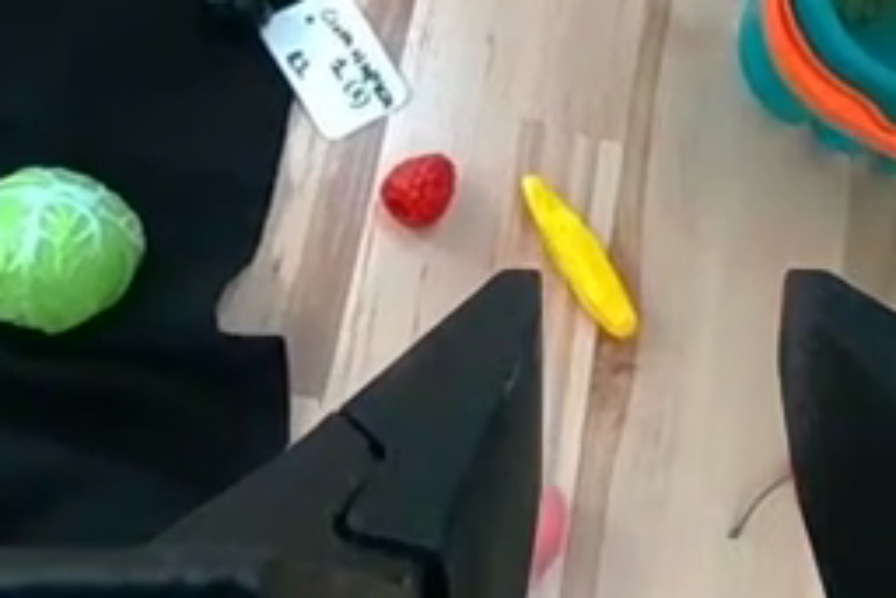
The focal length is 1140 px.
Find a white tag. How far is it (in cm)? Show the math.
Pixel: (316, 36)
Opposite edges: (298, 3), (370, 119)
Size in pixels = sqrt((370 - 298)^2 + (119 - 3)^2) = 137 px
True size: about 4.9 cm
Depth = focal length * true size / size in pixels = 1140 * 4.9 / 137 = 40.8 cm
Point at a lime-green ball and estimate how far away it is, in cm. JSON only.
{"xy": [47, 239], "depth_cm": 32.1}
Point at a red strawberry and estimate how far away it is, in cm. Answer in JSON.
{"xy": [418, 187], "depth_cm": 38.7}
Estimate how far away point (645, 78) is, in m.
0.445
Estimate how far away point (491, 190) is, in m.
0.412
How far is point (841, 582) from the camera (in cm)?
9.0
